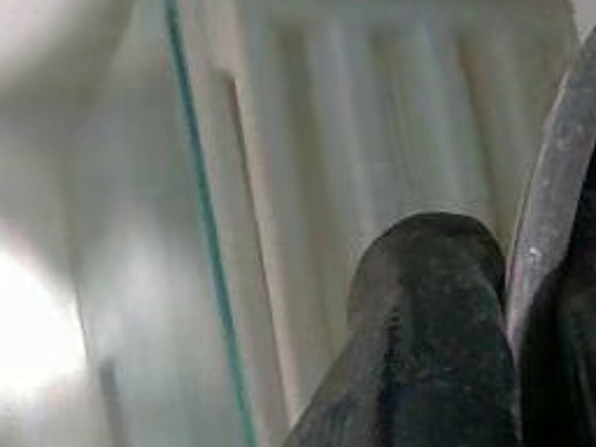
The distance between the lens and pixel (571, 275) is 8 centimeters.
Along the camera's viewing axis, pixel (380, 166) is 31 centimeters out.
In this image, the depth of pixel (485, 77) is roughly 33 centimeters.
